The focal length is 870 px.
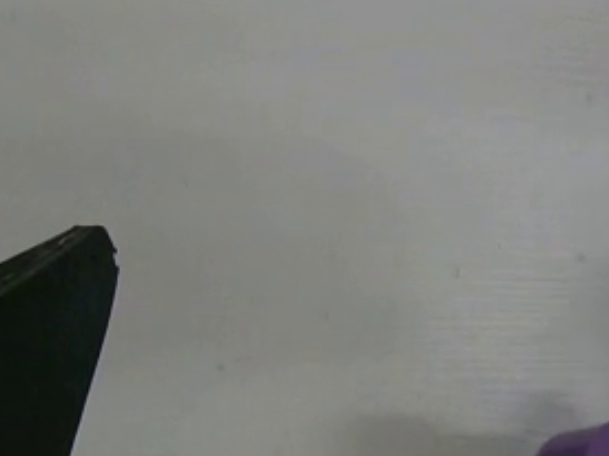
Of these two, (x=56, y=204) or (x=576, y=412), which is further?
(x=56, y=204)

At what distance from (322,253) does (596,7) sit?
0.161 meters

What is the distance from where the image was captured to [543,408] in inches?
12.05

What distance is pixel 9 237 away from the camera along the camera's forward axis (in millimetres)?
324

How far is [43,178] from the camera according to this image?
1.086 ft

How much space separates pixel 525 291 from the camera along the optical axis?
12.55 inches

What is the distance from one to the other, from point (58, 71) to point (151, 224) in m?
0.074

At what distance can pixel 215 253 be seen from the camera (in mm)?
323

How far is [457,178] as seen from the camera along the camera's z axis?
332 millimetres

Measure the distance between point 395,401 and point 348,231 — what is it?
6.4 cm

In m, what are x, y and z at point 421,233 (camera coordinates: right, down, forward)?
(0.044, 0.002, 0.325)

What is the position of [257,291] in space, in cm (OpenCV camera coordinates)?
(-1.6, 2.2, 31.9)

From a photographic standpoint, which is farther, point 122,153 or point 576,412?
point 122,153

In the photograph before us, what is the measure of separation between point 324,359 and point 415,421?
3.8cm

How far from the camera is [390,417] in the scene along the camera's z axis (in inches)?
12.03

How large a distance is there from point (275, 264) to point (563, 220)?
111 millimetres

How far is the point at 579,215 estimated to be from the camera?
1.075ft

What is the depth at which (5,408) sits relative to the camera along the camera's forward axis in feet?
0.389

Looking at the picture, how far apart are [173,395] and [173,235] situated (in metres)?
0.057

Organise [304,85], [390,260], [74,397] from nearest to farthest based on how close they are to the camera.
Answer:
[74,397] → [390,260] → [304,85]

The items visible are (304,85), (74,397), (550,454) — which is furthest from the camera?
(304,85)

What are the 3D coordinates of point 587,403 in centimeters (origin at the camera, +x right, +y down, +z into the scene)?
(10.1, 6.3, 30.7)

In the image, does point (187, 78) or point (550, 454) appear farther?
point (187, 78)
